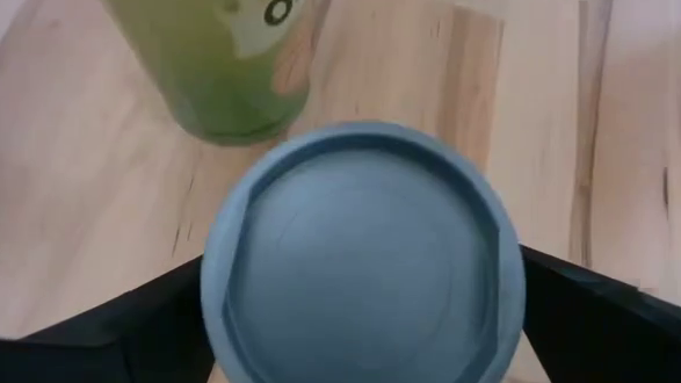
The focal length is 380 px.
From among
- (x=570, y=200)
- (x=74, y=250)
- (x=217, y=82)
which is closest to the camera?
(x=217, y=82)

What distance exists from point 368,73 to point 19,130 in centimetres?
15.8

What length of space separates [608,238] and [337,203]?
151 mm

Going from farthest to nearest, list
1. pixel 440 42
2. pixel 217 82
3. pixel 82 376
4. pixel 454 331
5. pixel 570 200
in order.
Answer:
1. pixel 440 42
2. pixel 570 200
3. pixel 217 82
4. pixel 454 331
5. pixel 82 376

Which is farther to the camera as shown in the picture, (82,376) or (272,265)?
(272,265)

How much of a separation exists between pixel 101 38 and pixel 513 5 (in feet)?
0.70

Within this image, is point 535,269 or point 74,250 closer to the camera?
point 535,269

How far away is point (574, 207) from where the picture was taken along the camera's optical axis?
0.564ft

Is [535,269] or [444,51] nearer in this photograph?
[535,269]

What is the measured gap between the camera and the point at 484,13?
20.1cm

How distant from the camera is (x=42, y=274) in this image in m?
0.14

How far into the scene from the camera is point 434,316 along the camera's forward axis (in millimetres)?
79

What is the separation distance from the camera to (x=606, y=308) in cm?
7.1

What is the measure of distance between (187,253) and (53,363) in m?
0.11

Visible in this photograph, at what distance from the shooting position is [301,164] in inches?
3.33

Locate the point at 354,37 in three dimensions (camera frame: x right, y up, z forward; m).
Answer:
(0.007, 0.078, 0.190)

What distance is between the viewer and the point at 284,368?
2.95 inches

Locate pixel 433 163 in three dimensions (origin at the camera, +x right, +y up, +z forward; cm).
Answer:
(2.1, 0.6, 8.5)

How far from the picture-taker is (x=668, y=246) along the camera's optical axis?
170 mm

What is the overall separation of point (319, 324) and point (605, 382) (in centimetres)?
5.7

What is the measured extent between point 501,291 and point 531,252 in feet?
0.09

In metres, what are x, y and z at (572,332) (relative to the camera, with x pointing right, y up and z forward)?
(0.050, -0.030, 0.080)

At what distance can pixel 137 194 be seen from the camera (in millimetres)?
158
